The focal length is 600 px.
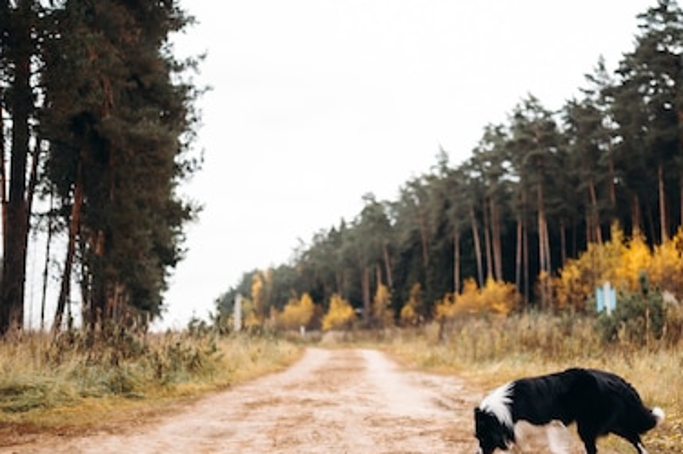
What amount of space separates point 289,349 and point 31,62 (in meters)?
19.0

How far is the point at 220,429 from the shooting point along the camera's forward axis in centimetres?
820

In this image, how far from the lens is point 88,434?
7615mm

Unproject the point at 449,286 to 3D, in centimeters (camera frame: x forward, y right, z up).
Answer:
(7219, 1347, -735)

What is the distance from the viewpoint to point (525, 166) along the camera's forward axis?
50.9 m

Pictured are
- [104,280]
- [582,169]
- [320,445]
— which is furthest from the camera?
[582,169]

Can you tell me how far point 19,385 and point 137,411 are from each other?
1.86 m

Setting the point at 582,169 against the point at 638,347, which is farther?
the point at 582,169

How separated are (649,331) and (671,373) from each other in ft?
11.7

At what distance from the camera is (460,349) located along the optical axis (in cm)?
1957

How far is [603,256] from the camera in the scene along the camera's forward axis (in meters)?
41.9

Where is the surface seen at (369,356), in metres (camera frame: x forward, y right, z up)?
(28.58, 1.43, -6.32)

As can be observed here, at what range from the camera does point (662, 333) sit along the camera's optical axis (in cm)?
1200

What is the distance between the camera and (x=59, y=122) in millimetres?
16042

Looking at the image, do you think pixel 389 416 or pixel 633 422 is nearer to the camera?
pixel 633 422

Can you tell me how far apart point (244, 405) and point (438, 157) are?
61.7 m

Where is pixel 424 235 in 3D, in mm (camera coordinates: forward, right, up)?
(75157, 10686, -1124)

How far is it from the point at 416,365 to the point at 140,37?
45.9 feet

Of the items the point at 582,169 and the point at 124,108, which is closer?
the point at 124,108

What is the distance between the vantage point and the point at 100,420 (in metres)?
8.78

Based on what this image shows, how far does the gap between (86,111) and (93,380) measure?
9393mm

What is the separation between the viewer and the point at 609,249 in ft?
138

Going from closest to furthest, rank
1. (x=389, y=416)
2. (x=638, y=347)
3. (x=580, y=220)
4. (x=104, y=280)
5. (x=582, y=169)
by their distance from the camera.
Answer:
(x=389, y=416) → (x=638, y=347) → (x=104, y=280) → (x=582, y=169) → (x=580, y=220)
